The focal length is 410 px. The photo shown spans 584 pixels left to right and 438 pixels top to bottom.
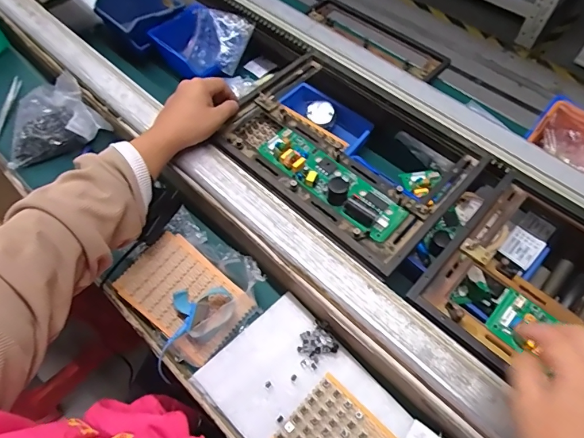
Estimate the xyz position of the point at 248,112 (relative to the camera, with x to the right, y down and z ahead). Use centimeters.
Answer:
(-5.9, -14.4, 55.6)

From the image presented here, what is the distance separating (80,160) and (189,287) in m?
0.177

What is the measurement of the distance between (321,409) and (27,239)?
30.8cm

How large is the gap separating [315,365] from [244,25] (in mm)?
576

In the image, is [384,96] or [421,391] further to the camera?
[384,96]

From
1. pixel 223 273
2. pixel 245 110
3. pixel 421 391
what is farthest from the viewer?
pixel 245 110

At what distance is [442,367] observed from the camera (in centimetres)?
36.7

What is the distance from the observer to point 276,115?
0.552 m

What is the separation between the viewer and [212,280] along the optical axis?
47.0 centimetres

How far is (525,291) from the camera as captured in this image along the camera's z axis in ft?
1.387

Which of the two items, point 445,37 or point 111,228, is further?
point 445,37

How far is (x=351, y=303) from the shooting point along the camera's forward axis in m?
0.400

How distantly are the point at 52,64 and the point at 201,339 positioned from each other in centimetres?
51.5

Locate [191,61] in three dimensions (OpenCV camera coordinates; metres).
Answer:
(-0.189, -0.295, 0.766)

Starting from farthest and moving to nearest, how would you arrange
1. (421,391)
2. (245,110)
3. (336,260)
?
(245,110), (336,260), (421,391)

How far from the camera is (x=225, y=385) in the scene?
1.358ft

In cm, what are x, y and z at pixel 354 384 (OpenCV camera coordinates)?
(6.3, 16.9, 41.6)

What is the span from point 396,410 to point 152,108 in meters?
0.477

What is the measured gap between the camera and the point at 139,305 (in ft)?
1.486

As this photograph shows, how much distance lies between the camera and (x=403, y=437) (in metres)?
0.388

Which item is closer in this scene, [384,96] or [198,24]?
[384,96]

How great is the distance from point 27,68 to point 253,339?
0.700 m

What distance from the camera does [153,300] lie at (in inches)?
17.94
